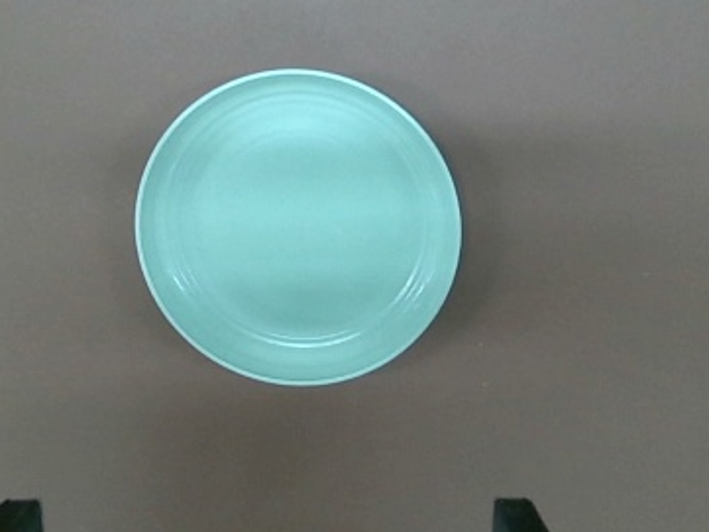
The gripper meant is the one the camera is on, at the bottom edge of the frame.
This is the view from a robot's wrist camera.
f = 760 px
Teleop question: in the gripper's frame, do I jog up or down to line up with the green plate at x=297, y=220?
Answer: Up
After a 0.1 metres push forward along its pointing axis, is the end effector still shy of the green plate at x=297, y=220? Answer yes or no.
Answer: Yes
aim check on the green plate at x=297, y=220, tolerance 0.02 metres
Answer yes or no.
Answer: No
